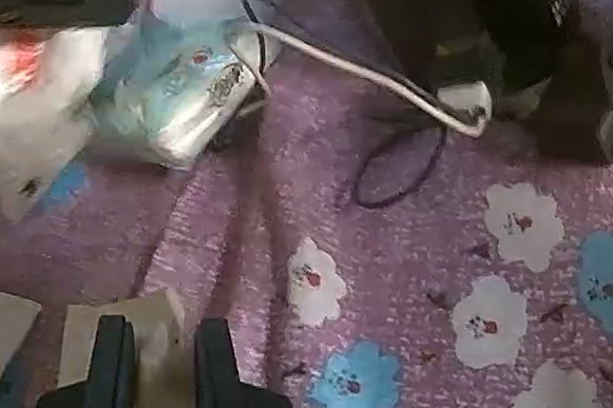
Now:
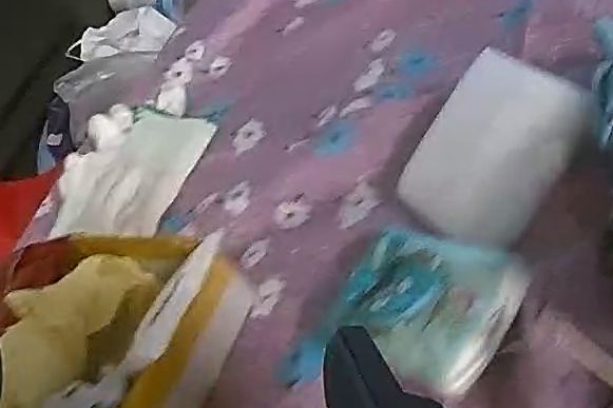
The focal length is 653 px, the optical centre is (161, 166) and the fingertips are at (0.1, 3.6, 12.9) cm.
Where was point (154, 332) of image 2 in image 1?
out of view
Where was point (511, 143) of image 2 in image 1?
out of view
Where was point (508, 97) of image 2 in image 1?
out of view
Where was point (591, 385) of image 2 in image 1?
[346, 137]
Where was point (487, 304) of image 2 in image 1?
[220, 59]
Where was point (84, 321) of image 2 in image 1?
out of view
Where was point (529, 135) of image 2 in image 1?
out of view
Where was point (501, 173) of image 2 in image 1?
out of view
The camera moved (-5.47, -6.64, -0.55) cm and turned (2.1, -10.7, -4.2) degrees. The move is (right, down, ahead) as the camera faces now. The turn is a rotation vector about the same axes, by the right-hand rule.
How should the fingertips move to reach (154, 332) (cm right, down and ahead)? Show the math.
Match in image 1: out of view, so can't triangulate
Estimated depth ≈ 25.8 cm
Right of the camera = (x - centre x) · depth / focal length = (154 - 161) · 25.8 / 653 = -0.3 cm
Down from the camera = (y - centre y) · depth / focal length = (332 - 166) · 25.8 / 653 = 6.6 cm
Offset = (right, down, depth) - fingertips = (-0.3, 6.6, 25.8) - (0.1, 3.6, 12.9) = (-0.4, 3.0, 12.9) cm
Between the fingers? no
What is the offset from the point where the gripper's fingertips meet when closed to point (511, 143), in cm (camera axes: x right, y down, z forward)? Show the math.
Match in image 1: out of view, so can't triangulate
Estimated depth ≈ 23.1 cm
Right of the camera ≈ 13.8 cm
Down from the camera ≈ -0.9 cm
Offset = (right, down, depth) - fingertips = (13.8, -0.9, 23.1) - (0.1, 3.6, 12.9) = (13.7, -4.5, 10.2) cm
Between the fingers? no
